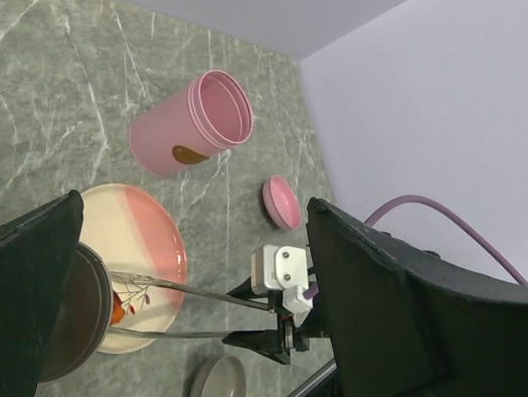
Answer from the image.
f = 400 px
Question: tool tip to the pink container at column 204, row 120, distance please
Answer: 35 cm

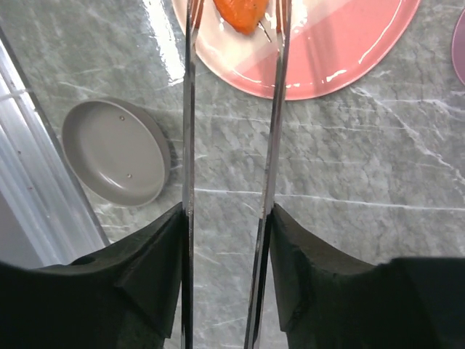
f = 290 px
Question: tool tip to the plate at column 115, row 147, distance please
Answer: 20 cm

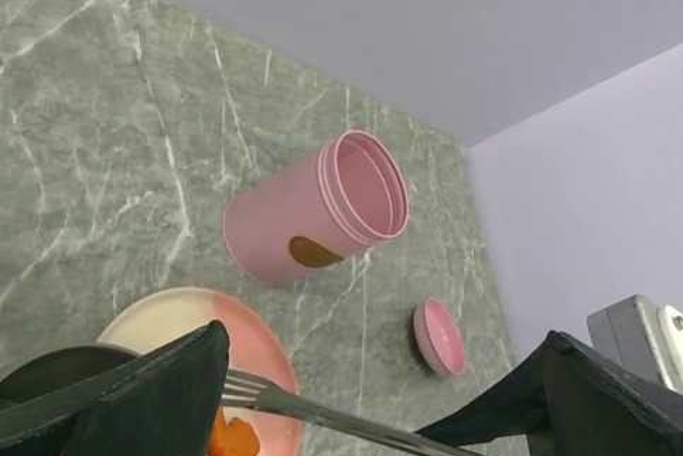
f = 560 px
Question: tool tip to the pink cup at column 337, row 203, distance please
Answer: 34 cm

